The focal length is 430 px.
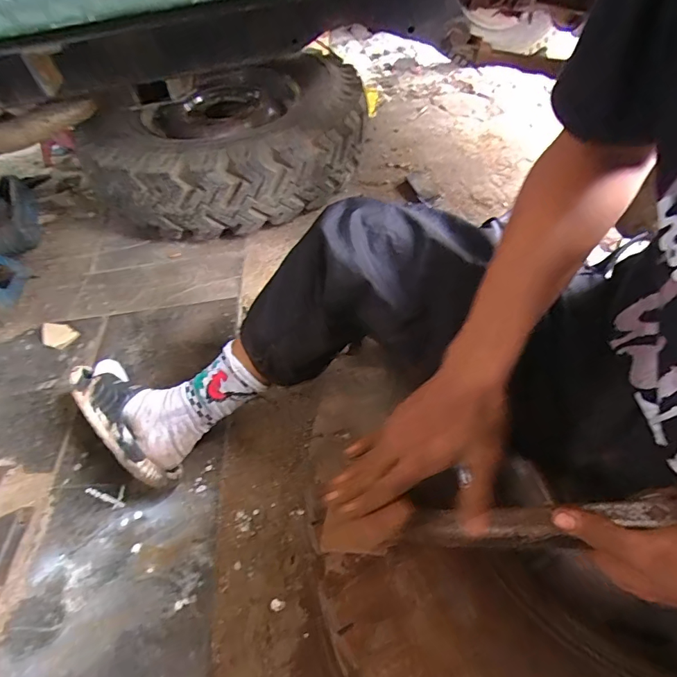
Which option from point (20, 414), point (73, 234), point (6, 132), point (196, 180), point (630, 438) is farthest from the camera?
point (73, 234)

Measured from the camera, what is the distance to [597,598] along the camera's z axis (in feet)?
1.430

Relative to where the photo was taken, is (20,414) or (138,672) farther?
(20,414)

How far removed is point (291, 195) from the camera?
38.89 inches

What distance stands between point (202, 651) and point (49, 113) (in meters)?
0.827

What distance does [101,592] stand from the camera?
0.590 metres

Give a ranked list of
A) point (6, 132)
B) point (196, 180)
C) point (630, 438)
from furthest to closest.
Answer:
point (196, 180)
point (6, 132)
point (630, 438)

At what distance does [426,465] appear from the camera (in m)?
0.372

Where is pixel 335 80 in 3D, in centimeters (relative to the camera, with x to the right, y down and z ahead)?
(-0.8, -62.1, 104.3)

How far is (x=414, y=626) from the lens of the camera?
1.248ft

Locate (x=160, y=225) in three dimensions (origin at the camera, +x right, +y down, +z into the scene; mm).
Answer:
(-412, -261, 1001)

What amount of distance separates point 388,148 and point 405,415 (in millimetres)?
982

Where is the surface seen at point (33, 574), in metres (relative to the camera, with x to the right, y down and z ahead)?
(-0.427, 0.331, 0.606)

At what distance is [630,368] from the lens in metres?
0.363

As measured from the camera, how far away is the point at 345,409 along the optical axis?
1.752 feet

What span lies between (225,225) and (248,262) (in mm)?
105

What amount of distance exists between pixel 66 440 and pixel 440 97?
132.9 centimetres

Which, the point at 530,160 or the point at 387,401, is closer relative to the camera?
the point at 387,401

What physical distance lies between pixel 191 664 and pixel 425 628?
33.5cm

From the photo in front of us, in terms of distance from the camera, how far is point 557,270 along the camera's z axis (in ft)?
1.200

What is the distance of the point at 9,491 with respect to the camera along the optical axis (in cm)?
68.8

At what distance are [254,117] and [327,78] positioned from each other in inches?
7.84

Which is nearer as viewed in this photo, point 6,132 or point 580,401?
point 580,401
